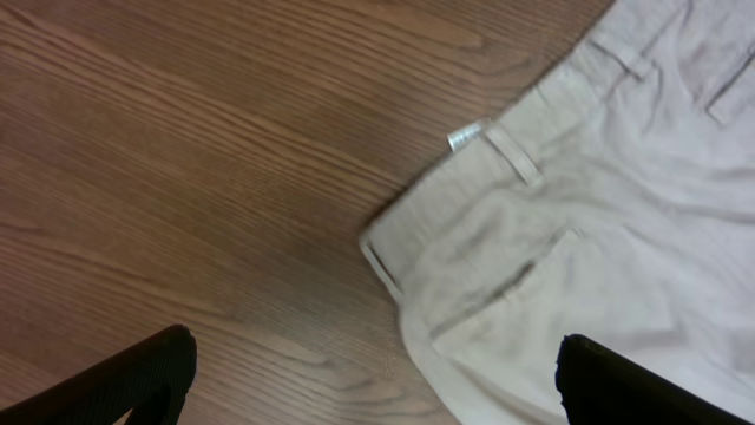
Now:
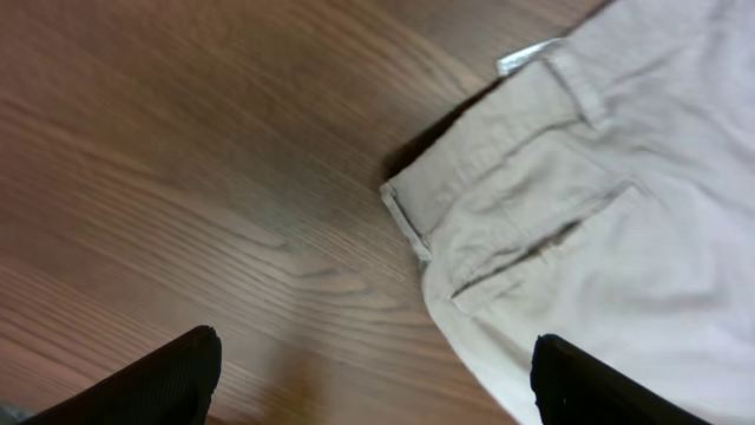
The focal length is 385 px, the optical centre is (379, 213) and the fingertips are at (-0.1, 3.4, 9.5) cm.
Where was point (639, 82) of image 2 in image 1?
[559, 148]
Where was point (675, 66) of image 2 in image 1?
[583, 134]
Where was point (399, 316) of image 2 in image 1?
[434, 420]
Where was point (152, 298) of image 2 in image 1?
[217, 422]
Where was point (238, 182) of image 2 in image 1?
[287, 312]
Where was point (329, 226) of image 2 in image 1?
[364, 341]
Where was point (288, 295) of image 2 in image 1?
[334, 409]
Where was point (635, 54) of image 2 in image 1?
[552, 128]
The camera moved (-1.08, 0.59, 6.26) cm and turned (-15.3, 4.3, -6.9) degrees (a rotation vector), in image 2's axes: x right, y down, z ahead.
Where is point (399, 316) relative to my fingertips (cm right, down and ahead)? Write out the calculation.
Match in image 1: (434, 420)
Lens distortion: small
Without the rotation = (434, 420) rotated by (15.3, -4.3, 6.9) degrees = (384, 304)
Parallax in x = 384 − 399 = -15 px
Pixels from centre = 384 − 379 = 5 px
Depth = (focal length × move right − pixels from centre × move ahead) / parallax = (385 × (-1.08) − 5 × 6.26) / (-15) = (-415.8 − 31.3) / (-15) = -447.1 / (-15) = 29.8 cm
Right of the camera = (x − centre x) × depth / focal length = (399 − 379) × 29.8 / 385 = 1.5 cm
Down from the camera = (y − centre y) × depth / focal length = (316 − 213) × 29.8 / 385 = 8.0 cm
Offset = (right, down, depth) − fingertips = (1.5, 8.0, 29.8) − (-0.1, 3.4, 9.5) = (1.6, 4.6, 20.3) cm
Between the fingers? no
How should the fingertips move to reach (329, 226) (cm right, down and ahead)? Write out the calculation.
Match in image 1: (364, 341)
Lens distortion: small
Without the rotation = (364, 341) rotated by (15.3, -4.3, 6.9) degrees = (328, 230)
Parallax in y = 230 − 226 = 4 px, too small to triangulate
Depth by eye ≈ 26.7 cm
Right of the camera = (x − centre x) × depth / focal length = (329 − 379) × 26.7 / 385 = -3.5 cm
Down from the camera = (y − centre y) × depth / focal length = (226 − 213) × 26.7 / 385 = 0.9 cm
Offset = (right, down, depth) − fingertips = (-3.5, 0.9, 26.7) − (-0.1, 3.4, 9.5) = (-3.4, -2.5, 17.2) cm
Between the fingers? no
